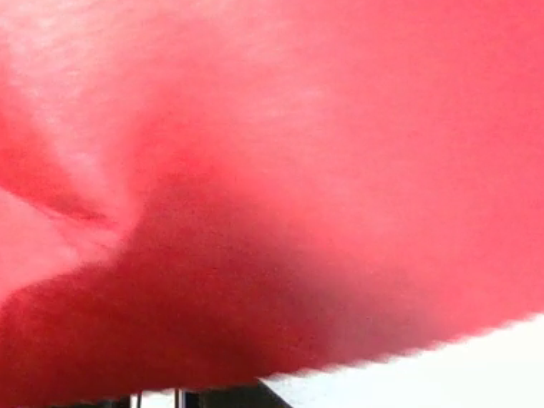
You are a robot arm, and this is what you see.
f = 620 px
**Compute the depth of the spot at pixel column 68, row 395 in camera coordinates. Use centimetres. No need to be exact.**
9

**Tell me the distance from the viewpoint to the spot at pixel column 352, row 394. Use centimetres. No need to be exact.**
17

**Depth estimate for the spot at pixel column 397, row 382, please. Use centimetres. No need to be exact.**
18

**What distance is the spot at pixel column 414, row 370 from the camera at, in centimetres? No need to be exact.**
18

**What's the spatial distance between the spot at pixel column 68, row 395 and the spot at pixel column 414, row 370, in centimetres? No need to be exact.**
11

